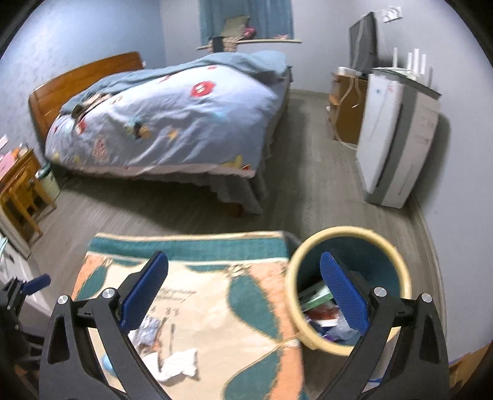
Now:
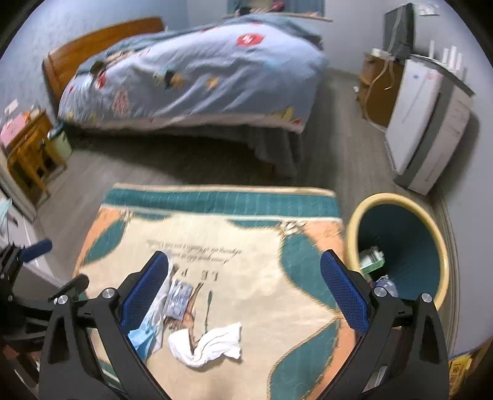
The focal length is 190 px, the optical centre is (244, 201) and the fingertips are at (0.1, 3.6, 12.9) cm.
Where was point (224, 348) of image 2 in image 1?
[183, 368]
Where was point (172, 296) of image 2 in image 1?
[143, 327]
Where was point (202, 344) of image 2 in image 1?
[166, 364]
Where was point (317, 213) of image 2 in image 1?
[262, 255]
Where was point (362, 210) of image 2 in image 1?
[304, 249]
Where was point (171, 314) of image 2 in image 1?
[144, 341]
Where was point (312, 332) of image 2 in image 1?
[256, 358]
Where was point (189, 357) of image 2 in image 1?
[157, 373]
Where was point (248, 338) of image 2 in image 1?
[203, 361]
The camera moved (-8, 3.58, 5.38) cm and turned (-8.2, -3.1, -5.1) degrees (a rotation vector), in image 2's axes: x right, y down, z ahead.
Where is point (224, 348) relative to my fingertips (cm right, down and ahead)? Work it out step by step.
Same point in image 1: (183, 368)
Lens distortion: too large to triangulate
Depth by eye ≈ 18.8 cm
Right of the camera ≈ -2.5 cm
Down from the camera ≈ 18.8 cm
Offset = (right, down, depth) - fingertips = (-2.5, 18.8, 18.8) - (0.1, 3.6, 12.9) = (-2.6, 15.2, 5.9) cm
Between the fingers? no
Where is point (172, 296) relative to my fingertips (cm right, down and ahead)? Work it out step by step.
Same point in image 1: (143, 327)
Lens distortion: too large to triangulate
Depth by eye ≈ 23.0 cm
Right of the camera ≈ -10.1 cm
Down from the camera ≈ 13.4 cm
Offset = (right, down, depth) - fingertips = (-10.1, 13.4, 23.0) - (0.1, 3.6, 12.9) = (-10.2, 9.8, 10.1) cm
Between the fingers? no
